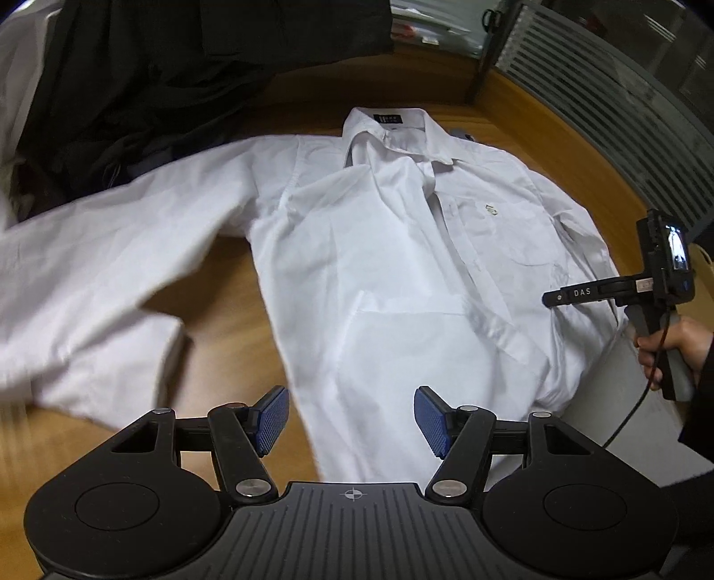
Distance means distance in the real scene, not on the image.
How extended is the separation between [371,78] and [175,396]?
579mm

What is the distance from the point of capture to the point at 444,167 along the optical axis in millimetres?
471

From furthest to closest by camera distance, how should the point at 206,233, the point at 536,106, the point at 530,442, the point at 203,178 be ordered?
the point at 536,106, the point at 203,178, the point at 206,233, the point at 530,442

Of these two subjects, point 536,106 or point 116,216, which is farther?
point 536,106

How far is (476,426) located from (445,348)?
19.3cm

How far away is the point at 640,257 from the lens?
0.456 m

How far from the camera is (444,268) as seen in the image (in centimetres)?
32.4

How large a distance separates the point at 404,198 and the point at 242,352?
0.790 ft

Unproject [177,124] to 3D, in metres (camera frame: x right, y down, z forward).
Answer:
(-0.232, -0.241, 0.343)

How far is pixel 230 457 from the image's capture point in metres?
0.070

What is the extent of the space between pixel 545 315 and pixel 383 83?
0.490m

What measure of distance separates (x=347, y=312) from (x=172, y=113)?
0.343 m

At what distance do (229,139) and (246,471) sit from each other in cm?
44.5

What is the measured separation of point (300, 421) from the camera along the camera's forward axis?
24.2cm

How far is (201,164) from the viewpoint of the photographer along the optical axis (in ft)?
1.110

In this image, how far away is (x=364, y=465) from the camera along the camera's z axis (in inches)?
9.11

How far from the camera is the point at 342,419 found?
25.0cm

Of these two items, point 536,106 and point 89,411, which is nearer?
point 89,411

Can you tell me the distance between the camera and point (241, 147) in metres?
0.368

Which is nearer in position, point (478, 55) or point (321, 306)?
point (321, 306)

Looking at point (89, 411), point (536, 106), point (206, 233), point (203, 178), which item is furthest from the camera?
point (536, 106)

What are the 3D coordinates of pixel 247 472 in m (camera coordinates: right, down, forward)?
(-0.024, 0.036, 0.065)

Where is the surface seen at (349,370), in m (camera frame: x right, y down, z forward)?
(-0.005, 0.050, 0.279)
